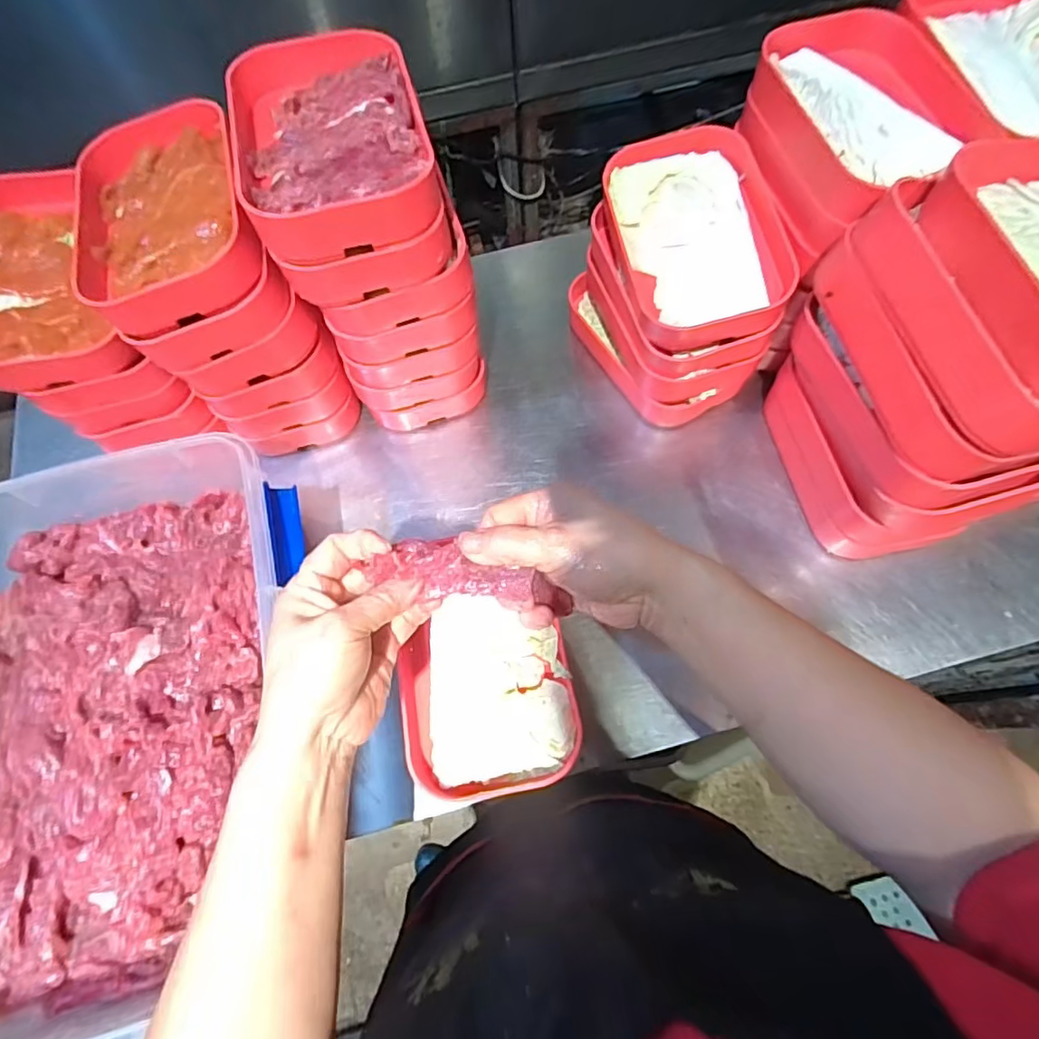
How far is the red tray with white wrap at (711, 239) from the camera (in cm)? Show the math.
Edge pixels: (665, 134), (731, 341)
Physical span ≈ 18.4 cm
Span in the image = √((731 - 665)² + (341 - 134)²) = 217 px
Focal length ≈ 570 px
Distance = focal length · physical span / span in the image = 570 · 18.4 / 217 = 48.3 cm
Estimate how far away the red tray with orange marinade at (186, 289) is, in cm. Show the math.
Edge pixels: (171, 104), (171, 331)
Physical span ≈ 17.0 cm
Span in the image = 331 - 104 = 227 px
Distance = focal length · physical span / span in the image = 570 · 17.0 / 227 = 42.7 cm
